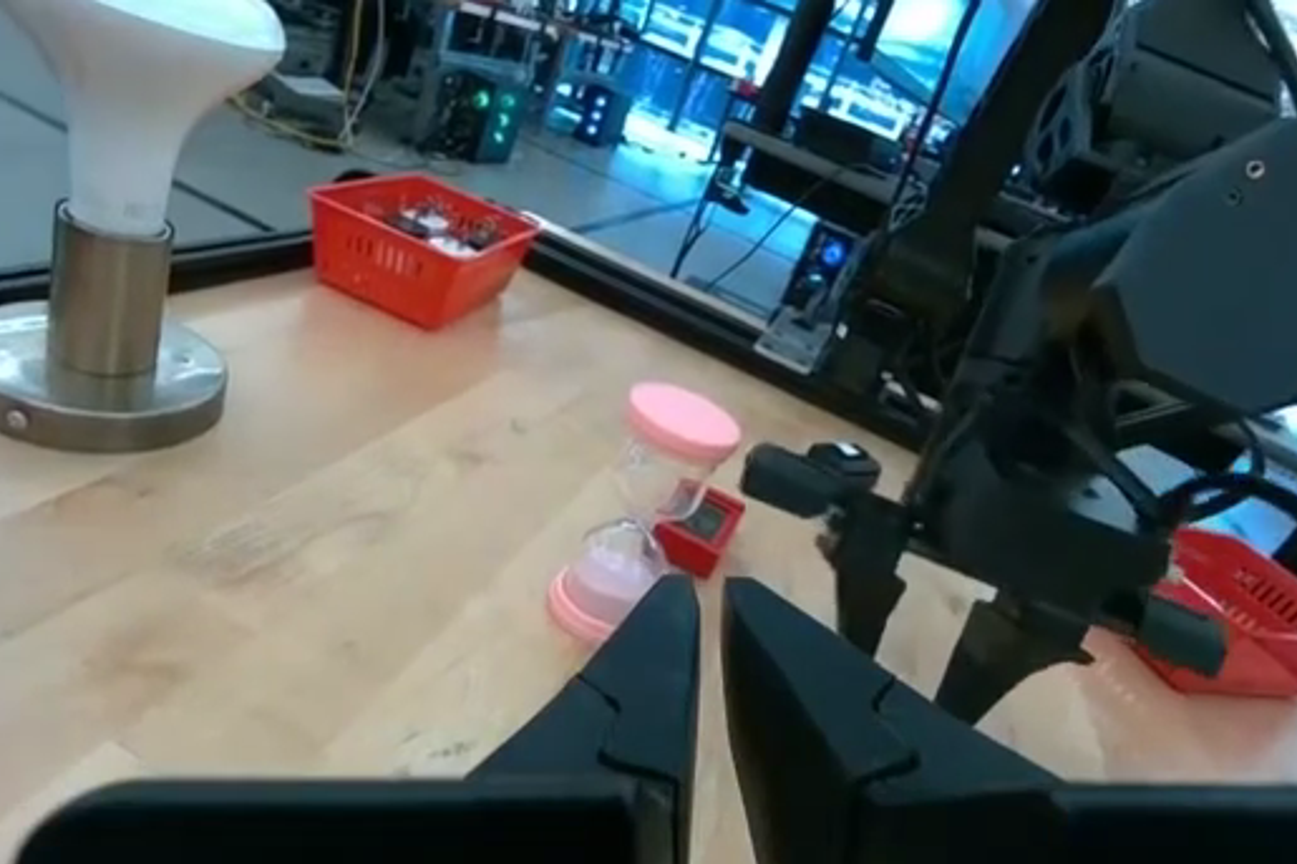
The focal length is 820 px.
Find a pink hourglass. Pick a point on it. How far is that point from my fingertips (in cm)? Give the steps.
Where the fingertips would meet: pixel (707, 604), depth ≈ 11.0 cm
Pink hourglass: pixel (683, 442), depth ≈ 28.4 cm
Forward = object depth - fingertip depth = 28.4 - 11.0 = 17.4 cm
Right of the fingertips ≈ 0.8 cm
Down from the fingertips ≈ -2.6 cm
Straight-line distance = sqrt(forward^2 + right^2 + down^2) = sqrt(17.4^2 + 0.8^2 + (-2.6)^2) = 17.6 cm
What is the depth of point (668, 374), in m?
0.610
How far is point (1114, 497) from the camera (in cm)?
26.1
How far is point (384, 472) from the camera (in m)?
0.375
